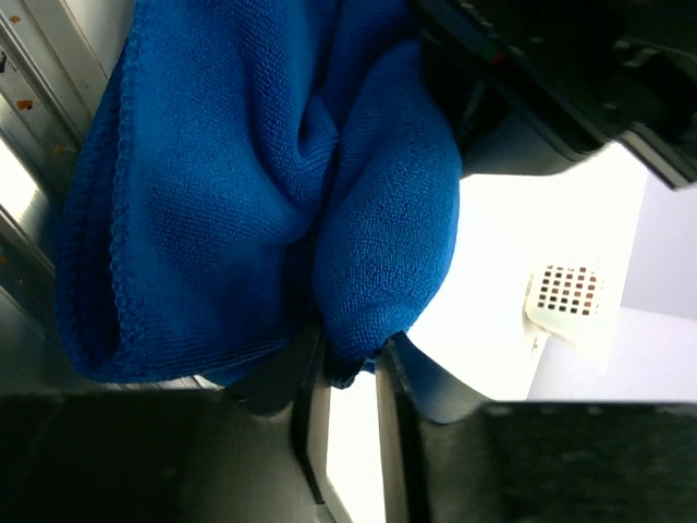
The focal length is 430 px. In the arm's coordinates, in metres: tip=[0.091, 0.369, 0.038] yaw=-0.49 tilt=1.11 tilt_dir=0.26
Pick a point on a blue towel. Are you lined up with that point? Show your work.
Blue towel: at (265, 185)
Where the gripper would land if lowered straight down: (280, 303)
Error right in the picture ≈ -0.024 m
Error up in the picture ≈ 0.046 m
Picture right, in the arm's axes = (cos(yaw), sin(yaw)) = (cos(-0.49), sin(-0.49)) = (0.882, -0.471)
Picture up, in the arm's axes = (-sin(yaw), cos(yaw)) = (0.471, 0.882)
Move = error right × picture right + error up × picture up = -0.024 × (0.882, -0.471) + 0.046 × (0.471, 0.882) = (0.000, 0.052) m
Target = tip + move = (0.091, 0.369) + (0.000, 0.052) = (0.091, 0.421) m
Distance to move = √(0.000² + 0.052²) = 0.052 m
Lined up (within 0.02 m)? 0.052 ≥ 0.02, so no
